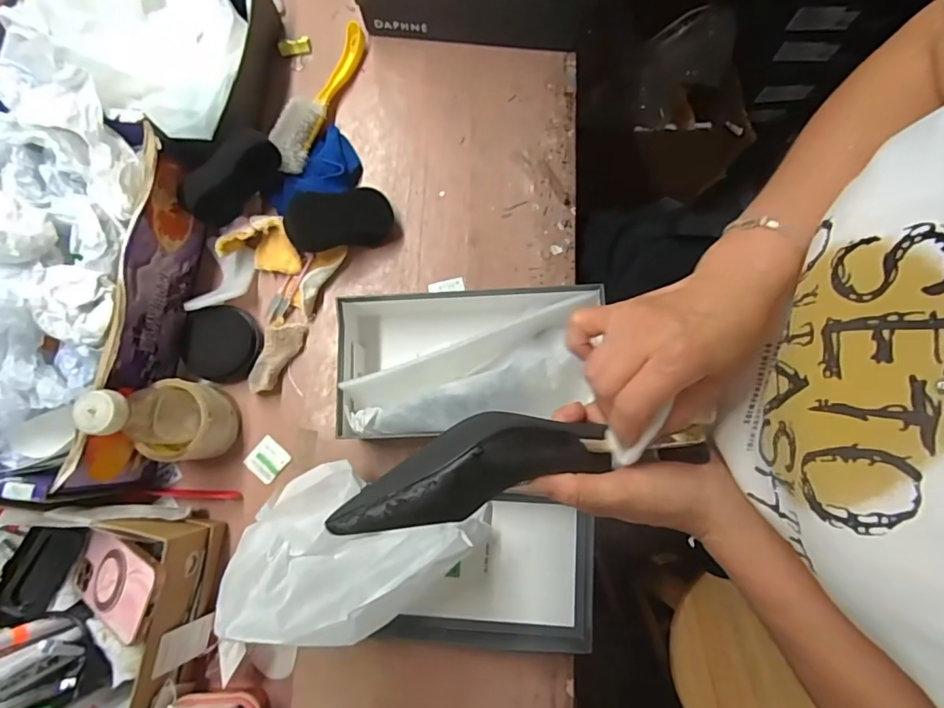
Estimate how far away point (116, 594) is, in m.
0.520
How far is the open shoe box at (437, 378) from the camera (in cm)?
59.7
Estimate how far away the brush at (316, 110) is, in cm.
69.0
